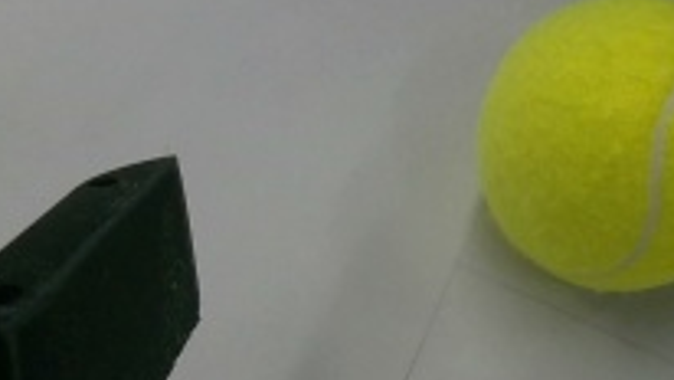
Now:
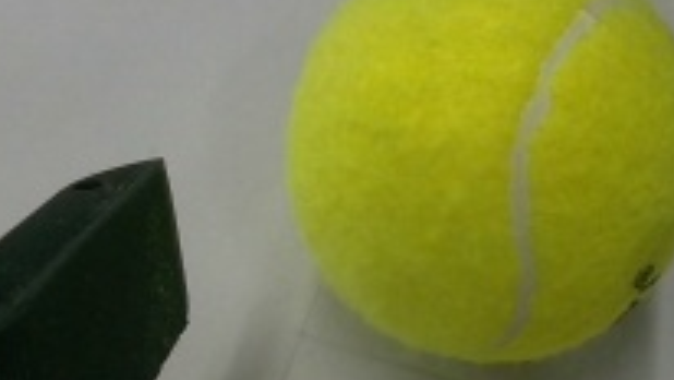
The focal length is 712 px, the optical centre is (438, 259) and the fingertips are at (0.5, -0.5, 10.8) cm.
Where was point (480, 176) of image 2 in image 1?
[633, 139]
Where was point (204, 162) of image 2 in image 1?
[389, 133]
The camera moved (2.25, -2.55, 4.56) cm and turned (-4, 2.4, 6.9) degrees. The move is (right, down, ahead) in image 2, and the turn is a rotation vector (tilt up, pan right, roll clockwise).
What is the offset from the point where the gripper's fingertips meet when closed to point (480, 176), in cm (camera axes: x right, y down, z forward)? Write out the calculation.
Same point in image 1: (633, 139)
Lens distortion: small
Without the rotation = (633, 139) rotated by (4, -2.4, -6.9) degrees = (585, 68)
Parallax in y = 68 - 176 = -108 px
Pixels from centre = 68 - 259 = -191 px
Depth = (focal length * move down - pixels from centre * move ahead) / parallax = (712 * (-2.55) - (-191) * 4.56) / (-108) = (-1815.6 - (-870.96)) / (-108) = -944.64 / (-108) = 8.7 cm
Right of the camera = (x - centre x) * depth / focal length = (480 - 438) * 8.7 / 712 = 0.5 cm
Down from the camera = (y - centre y) * depth / focal length = (176 - 259) * 8.7 / 712 = -1.0 cm
Offset = (right, down, depth) - fingertips = (0.5, -1.0, 8.7) - (0.5, -0.5, 10.8) = (0.0, -0.5, -2.1) cm
Is that point where the fingertips would close? maybe
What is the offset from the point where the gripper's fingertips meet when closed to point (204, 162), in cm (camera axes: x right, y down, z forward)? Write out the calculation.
Same point in image 1: (389, 133)
Lens distortion: small
Without the rotation = (389, 133) rotated by (4, -2.4, -6.9) degrees = (340, 89)
Parallax in x = 340 - 204 = 136 px
Pixels from centre = 340 - 438 = -98 px
Depth = (focal length * move right - pixels from centre * move ahead) / parallax = (712 * 2.25 - (-98) * 4.56) / 136 = (1602 - (-446.88)) / 136 = 2048.88 / 136 = 15.1 cm
Right of the camera = (x - centre x) * depth / focal length = (204 - 438) * 15.1 / 712 = -5.0 cm
Down from the camera = (y - centre y) * depth / focal length = (162 - 259) * 15.1 / 712 = -2.1 cm
Offset = (right, down, depth) - fingertips = (-5.0, -2.1, 15.1) - (0.5, -0.5, 10.8) = (-5.5, -1.6, 4.3) cm
Is that point where the fingertips would close? no
